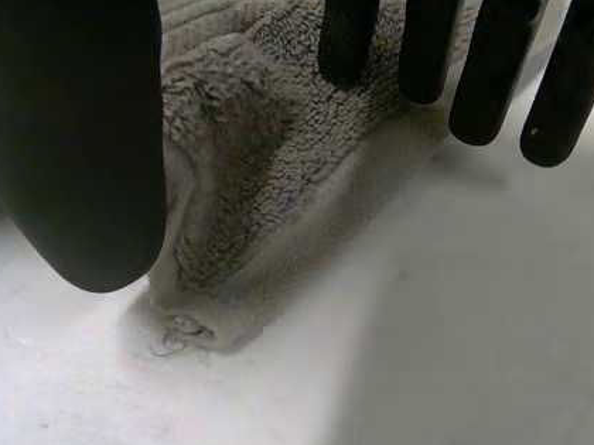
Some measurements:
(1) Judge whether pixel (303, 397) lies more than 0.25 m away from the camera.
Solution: no
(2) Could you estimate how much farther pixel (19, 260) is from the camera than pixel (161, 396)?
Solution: 0.040 m
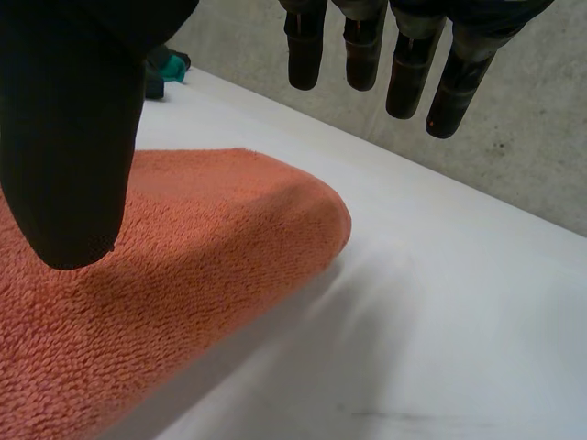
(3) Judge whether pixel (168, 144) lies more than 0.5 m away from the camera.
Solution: no
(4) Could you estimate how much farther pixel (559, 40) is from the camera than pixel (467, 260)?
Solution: 0.143 m
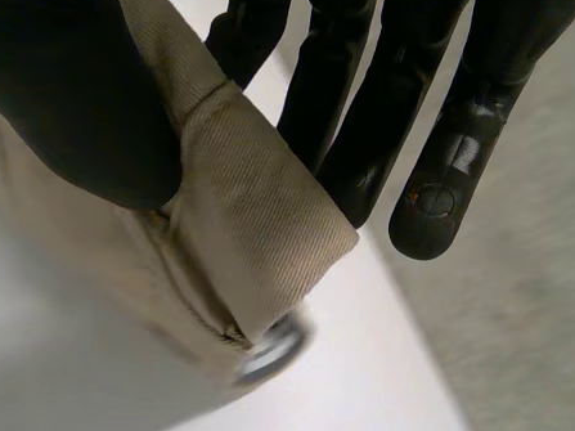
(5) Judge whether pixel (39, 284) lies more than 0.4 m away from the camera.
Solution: no
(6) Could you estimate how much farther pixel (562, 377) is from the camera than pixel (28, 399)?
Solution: 0.365 m
